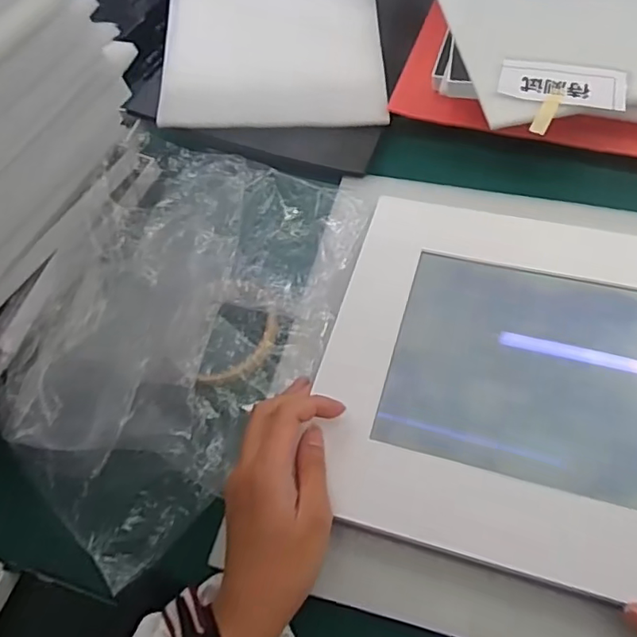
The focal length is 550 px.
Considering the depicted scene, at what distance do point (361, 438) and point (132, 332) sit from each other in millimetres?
215

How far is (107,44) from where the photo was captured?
40.6 centimetres

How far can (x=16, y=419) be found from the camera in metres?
0.47

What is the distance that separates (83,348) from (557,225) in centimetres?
40.9

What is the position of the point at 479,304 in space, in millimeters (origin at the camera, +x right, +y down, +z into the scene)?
(123, -12, 411)

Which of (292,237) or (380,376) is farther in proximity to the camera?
(292,237)

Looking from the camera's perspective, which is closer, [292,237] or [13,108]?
[13,108]

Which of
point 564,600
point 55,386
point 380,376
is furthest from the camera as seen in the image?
point 55,386

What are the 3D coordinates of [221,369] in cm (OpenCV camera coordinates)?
(-7.1, 3.4, 45.9)

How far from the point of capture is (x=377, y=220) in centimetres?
46.8

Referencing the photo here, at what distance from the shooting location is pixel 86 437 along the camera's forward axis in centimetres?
46.8

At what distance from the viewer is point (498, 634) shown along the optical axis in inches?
13.92

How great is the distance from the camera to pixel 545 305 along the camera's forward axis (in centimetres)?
40.3

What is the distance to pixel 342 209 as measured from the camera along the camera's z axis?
50.0 cm

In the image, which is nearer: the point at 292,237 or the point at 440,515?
the point at 440,515

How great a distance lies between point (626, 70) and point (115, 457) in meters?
0.51

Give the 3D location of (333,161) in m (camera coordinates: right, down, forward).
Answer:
(0.015, -0.155, 0.522)

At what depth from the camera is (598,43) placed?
42.9cm

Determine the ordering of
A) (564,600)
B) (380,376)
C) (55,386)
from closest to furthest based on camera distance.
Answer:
(564,600), (380,376), (55,386)

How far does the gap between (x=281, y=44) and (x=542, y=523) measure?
498 mm

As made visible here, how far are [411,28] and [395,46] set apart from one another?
3.6 cm

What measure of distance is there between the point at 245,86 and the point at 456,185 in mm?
233

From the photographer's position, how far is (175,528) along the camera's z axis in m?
0.43
